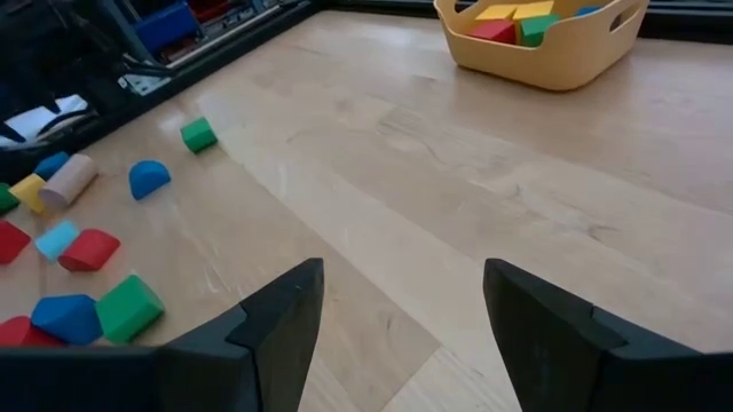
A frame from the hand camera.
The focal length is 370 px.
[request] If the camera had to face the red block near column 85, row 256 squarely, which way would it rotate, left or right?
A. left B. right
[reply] A
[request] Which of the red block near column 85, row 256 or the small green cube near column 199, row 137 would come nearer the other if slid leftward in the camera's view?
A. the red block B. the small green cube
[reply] B
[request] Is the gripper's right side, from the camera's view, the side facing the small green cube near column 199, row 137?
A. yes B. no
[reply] B
